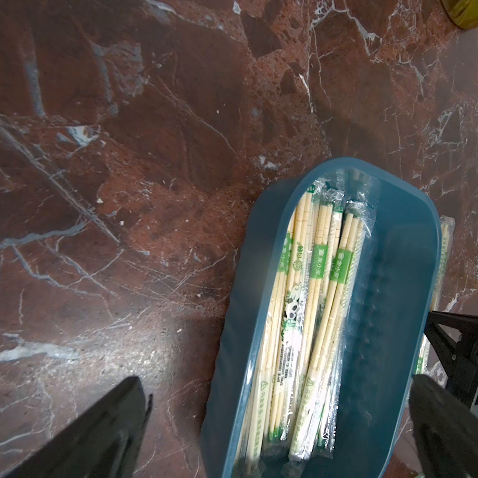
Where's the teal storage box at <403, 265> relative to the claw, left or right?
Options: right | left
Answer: right
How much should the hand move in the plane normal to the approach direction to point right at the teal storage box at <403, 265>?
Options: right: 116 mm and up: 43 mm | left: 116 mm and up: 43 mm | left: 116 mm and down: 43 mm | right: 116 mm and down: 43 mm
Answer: right: 116 mm and down: 43 mm
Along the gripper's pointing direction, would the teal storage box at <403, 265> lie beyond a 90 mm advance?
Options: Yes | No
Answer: Yes
